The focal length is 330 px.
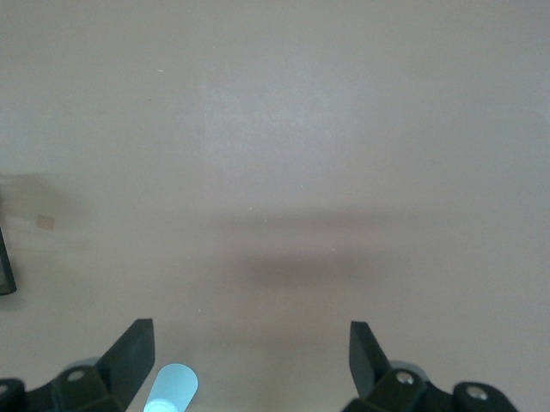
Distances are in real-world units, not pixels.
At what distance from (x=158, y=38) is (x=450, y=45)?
1.494 ft

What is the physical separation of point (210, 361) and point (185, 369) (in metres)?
0.046

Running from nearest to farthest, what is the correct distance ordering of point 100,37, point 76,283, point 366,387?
point 366,387 < point 100,37 < point 76,283

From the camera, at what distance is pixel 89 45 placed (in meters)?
0.523

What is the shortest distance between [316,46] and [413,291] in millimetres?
434

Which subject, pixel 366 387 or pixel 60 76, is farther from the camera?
pixel 60 76

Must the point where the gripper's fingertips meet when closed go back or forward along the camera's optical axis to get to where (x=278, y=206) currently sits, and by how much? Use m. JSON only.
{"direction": "forward", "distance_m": 0.388}

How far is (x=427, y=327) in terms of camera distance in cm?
57.6

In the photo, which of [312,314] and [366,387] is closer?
[366,387]

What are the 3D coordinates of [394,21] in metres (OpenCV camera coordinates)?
(0.181, -0.286, 0.507)

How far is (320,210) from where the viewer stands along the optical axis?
551mm

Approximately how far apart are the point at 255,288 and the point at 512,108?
0.509m

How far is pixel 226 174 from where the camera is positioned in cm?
54.7

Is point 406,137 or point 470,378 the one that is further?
point 470,378

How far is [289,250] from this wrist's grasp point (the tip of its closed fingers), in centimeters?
40.0

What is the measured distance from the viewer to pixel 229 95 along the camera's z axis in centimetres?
52.9

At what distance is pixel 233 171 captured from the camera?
546 mm

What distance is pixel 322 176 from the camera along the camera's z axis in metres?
0.543

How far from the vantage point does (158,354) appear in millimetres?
596

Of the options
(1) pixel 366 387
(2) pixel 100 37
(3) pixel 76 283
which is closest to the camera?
(1) pixel 366 387

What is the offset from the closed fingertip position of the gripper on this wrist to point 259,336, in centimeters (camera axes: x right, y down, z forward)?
(-2.1, 17.0, 42.2)

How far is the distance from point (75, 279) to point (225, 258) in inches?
10.63

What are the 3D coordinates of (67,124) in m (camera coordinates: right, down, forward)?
(-0.345, -0.136, 0.541)

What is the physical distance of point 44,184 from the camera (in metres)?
0.556

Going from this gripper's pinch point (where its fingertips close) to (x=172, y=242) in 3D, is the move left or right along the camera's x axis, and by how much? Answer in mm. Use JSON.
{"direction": "left", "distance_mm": 168}

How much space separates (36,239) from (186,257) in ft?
0.868

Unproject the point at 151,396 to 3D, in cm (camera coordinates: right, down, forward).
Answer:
(-20.1, 30.5, 52.9)
